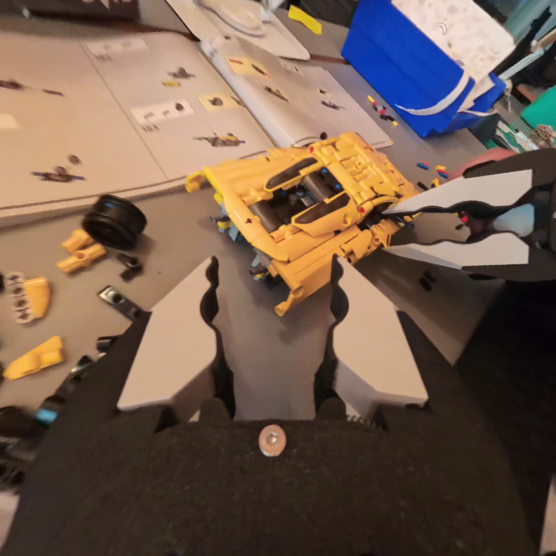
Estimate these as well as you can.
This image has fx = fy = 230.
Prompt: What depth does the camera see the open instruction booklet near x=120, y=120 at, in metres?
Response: It's 0.203 m away.

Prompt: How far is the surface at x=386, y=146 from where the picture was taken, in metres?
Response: The camera is 0.385 m from the surface at x=386, y=146.

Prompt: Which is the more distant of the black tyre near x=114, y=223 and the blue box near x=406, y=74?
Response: The blue box is more distant.

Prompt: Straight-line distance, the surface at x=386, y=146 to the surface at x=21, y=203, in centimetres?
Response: About 44.9 cm apart.

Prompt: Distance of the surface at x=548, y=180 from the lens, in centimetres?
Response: Depth: 16.6 cm.

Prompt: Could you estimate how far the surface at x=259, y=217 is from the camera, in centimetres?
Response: Roughly 15.6 cm from the viewpoint.

